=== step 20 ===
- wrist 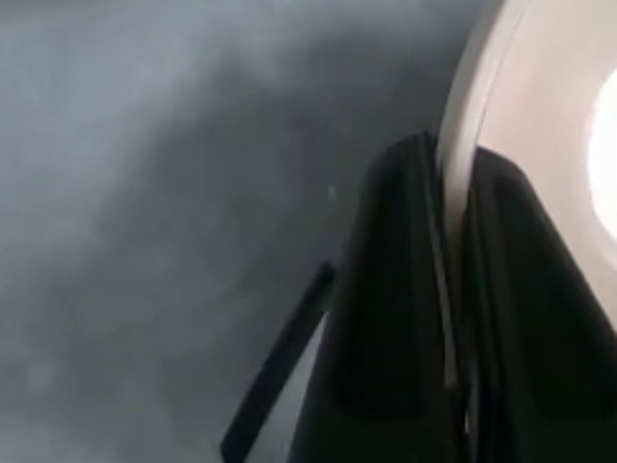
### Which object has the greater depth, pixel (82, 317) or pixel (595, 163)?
Pixel (82, 317) sits farther back.

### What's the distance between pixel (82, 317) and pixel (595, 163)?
It comes to 535 mm.

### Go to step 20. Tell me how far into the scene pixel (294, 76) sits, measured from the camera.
611 mm, roughly.

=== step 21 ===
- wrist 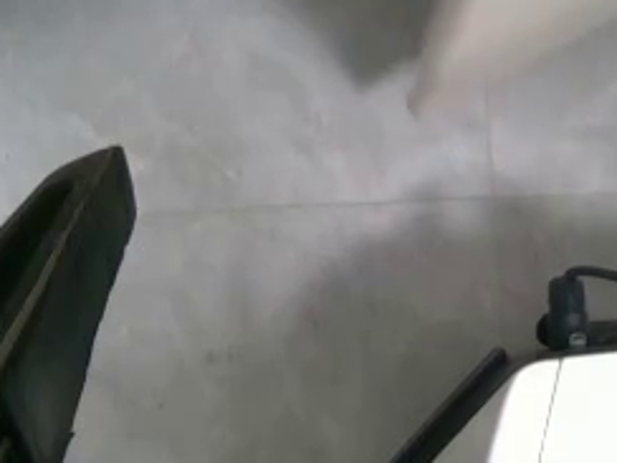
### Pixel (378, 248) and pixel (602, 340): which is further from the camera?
My answer is pixel (378, 248).

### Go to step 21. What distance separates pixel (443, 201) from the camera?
It's about 751 mm away.

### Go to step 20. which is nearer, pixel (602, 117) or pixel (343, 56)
pixel (602, 117)

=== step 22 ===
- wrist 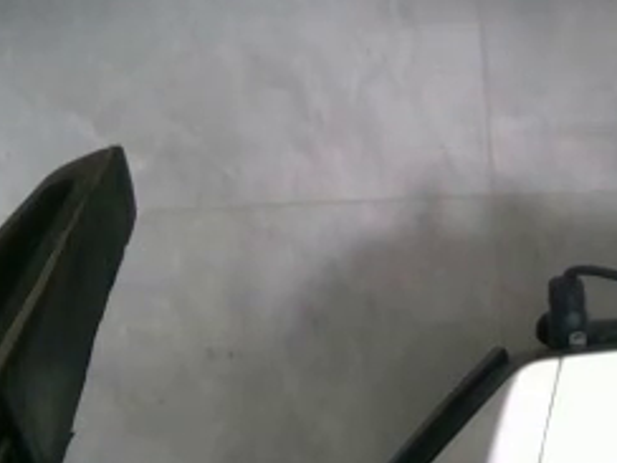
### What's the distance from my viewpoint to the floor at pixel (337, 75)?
762 mm from the camera.

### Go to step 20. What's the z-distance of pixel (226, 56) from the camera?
About 608 mm.

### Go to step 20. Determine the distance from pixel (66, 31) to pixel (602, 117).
Roughly 515 mm.

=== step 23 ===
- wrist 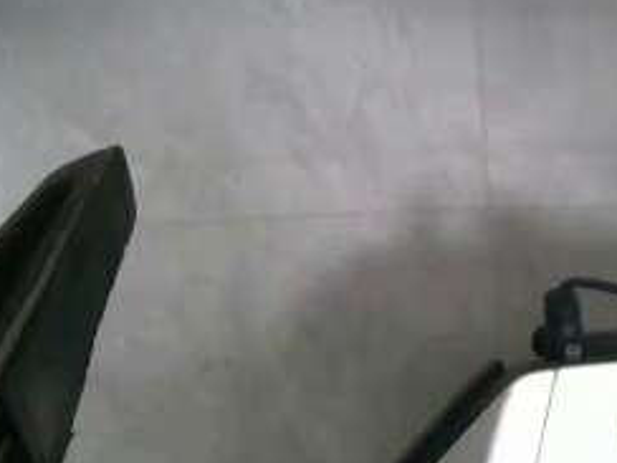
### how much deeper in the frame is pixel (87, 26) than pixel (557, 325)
Something like 236 mm.

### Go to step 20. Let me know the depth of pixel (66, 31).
It's roughly 604 mm from the lens.

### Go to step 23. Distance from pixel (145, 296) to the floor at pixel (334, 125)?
Close to 232 mm.

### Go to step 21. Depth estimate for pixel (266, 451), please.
I'd estimate 738 mm.

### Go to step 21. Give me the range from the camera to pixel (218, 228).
Maybe 755 mm.

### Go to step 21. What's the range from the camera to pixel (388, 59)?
Somewhere near 761 mm.

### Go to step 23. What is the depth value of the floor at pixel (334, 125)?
Maybe 766 mm.

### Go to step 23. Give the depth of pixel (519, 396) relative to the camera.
Pixel (519, 396) sits about 515 mm away.

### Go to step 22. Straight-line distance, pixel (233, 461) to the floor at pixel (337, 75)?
Approximately 360 mm.

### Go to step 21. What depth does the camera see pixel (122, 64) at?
That's 769 mm.

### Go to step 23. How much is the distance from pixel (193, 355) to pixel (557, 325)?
I get 343 mm.

